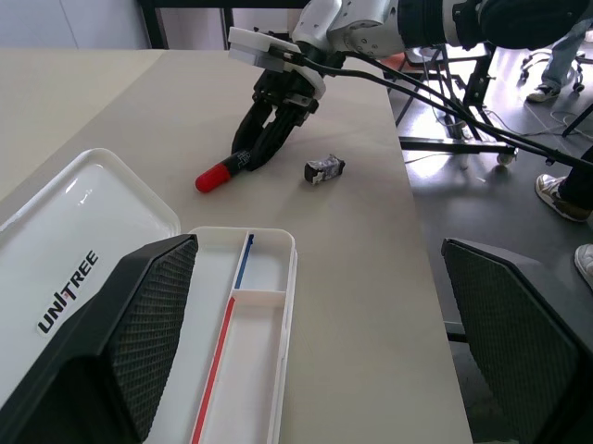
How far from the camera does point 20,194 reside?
37.4 centimetres

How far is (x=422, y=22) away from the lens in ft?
1.049

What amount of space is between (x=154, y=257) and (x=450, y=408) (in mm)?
204

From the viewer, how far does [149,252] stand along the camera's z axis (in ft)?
0.260

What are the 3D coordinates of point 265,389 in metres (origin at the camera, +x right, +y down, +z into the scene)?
(-0.019, 0.099, 0.217)

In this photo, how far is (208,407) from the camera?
0.684ft

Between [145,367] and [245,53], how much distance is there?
31.7 cm

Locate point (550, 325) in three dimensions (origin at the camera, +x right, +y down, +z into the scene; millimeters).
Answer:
(43, 17, 60)

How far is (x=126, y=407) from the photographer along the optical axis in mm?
62

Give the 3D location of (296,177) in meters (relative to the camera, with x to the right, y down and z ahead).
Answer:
(-0.001, -0.049, 0.386)

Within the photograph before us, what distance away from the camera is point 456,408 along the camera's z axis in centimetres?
20.8

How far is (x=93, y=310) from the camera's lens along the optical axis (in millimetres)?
62

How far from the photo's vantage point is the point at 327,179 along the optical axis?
37.9 centimetres

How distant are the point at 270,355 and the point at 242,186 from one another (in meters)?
0.191

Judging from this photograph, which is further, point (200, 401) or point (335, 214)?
point (335, 214)

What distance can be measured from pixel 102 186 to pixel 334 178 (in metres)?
0.225

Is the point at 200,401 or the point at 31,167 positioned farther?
the point at 31,167

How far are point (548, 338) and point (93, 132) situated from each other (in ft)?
1.742

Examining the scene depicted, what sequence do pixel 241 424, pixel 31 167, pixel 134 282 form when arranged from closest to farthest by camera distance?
pixel 134 282 → pixel 241 424 → pixel 31 167

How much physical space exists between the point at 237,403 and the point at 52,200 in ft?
0.506

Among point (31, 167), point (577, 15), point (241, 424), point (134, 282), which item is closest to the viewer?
point (134, 282)

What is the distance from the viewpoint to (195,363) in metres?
0.229

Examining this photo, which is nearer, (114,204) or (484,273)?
(484,273)
